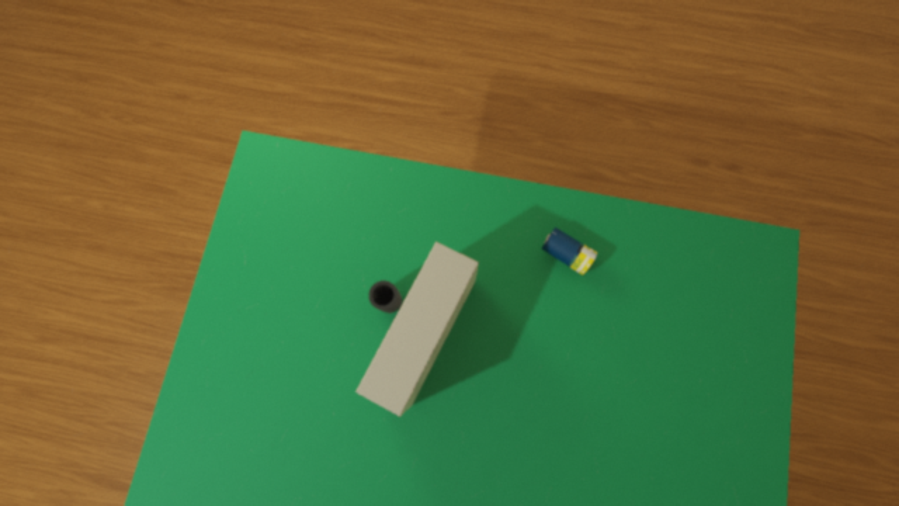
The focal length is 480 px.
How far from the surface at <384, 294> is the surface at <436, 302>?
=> 13.2 cm.
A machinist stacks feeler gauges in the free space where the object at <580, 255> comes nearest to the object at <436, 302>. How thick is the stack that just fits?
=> 9.1 cm.
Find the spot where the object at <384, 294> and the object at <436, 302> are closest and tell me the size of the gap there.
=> 1.8 cm.
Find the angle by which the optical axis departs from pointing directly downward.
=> 13 deg.
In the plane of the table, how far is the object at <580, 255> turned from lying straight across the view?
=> 34 deg.
